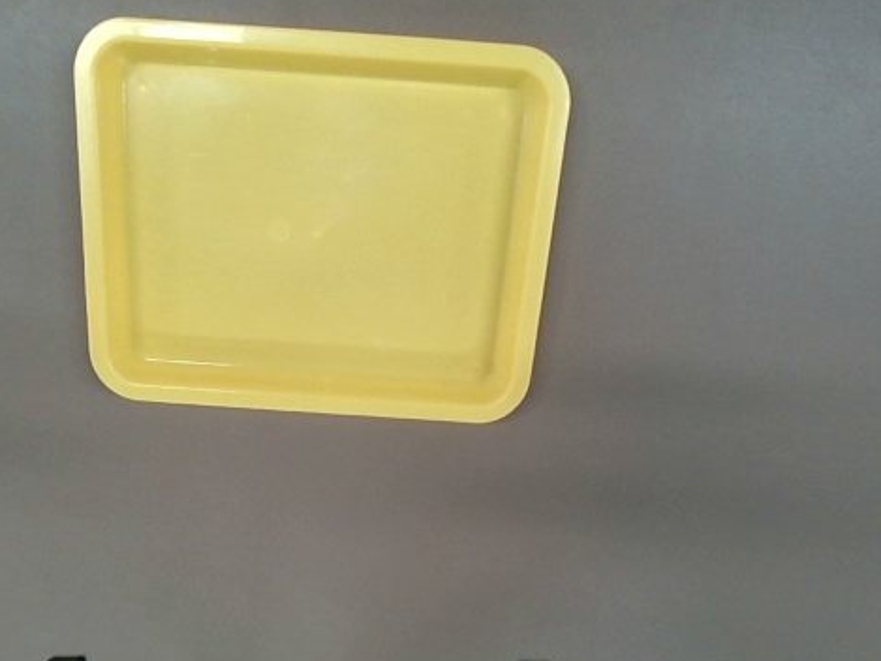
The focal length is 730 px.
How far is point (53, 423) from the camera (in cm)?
59.8
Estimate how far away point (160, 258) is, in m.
0.551
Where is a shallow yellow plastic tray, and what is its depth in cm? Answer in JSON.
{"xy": [320, 209], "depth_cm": 53.8}
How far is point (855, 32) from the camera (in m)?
0.493
